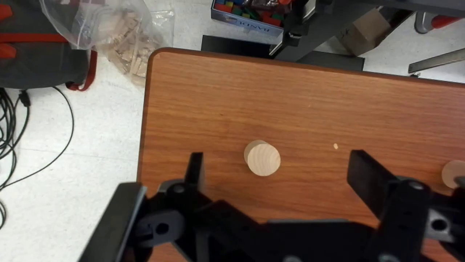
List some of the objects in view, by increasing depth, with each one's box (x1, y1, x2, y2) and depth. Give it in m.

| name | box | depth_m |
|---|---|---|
| wooden cylinder | [244, 140, 281, 176] | 0.243 |
| brown cardboard box | [336, 7, 413, 56] | 0.874 |
| clear plastic bag | [40, 0, 174, 86] | 0.966 |
| box of colorful blocks | [211, 0, 284, 36] | 0.968 |

